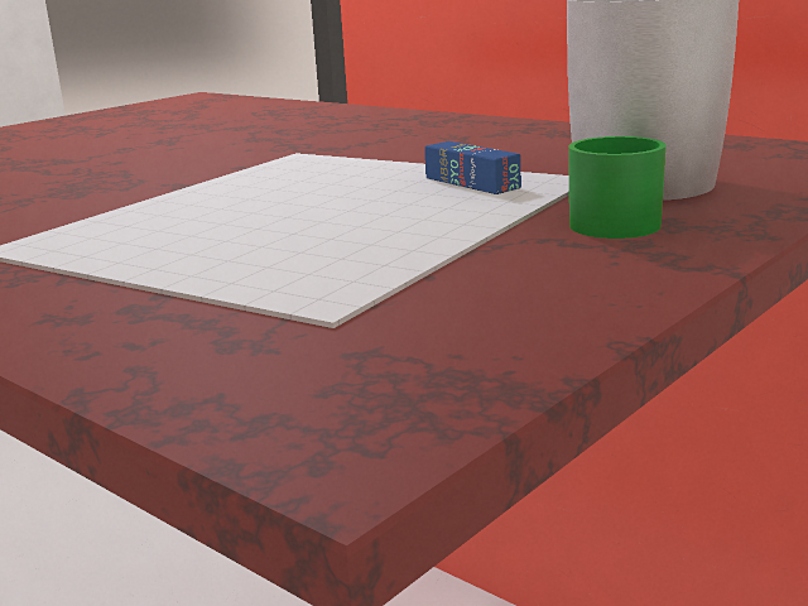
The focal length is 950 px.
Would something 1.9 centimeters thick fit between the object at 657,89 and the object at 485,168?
Yes
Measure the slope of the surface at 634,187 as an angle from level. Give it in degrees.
89°
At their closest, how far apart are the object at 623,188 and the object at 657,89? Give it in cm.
1.6 centimeters
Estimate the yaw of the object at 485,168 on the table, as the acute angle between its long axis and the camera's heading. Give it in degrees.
36°
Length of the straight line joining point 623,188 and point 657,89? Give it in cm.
7.9 centimeters
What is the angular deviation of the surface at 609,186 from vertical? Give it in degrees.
1°
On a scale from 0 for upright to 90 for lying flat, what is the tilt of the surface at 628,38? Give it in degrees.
1°
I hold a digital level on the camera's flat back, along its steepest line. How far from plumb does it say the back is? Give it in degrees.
20°
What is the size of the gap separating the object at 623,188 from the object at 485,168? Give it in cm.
6.9 centimeters
